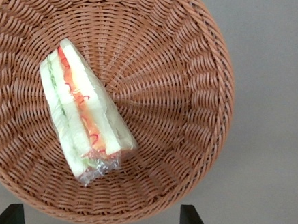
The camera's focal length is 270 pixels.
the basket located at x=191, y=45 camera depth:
29.6 centimeters.
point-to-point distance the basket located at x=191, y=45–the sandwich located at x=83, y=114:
14.3 centimeters.
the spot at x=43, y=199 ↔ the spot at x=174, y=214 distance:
18.1 centimeters.
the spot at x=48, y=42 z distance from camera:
30.2 centimeters.
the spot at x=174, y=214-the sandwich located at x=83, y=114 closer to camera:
The sandwich located at x=83, y=114.
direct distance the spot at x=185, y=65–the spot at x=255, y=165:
16.5 centimeters.
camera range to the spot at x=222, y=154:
35.8 centimeters.
